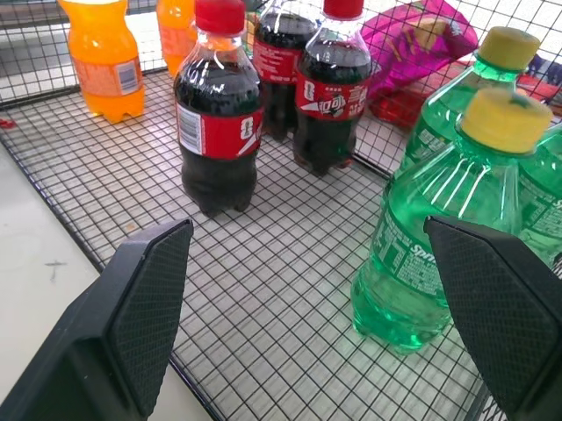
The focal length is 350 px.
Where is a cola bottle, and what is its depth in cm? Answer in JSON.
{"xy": [219, 105], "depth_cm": 22.4}
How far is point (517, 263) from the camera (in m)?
0.07
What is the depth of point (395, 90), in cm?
41.7
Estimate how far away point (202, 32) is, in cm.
21.3
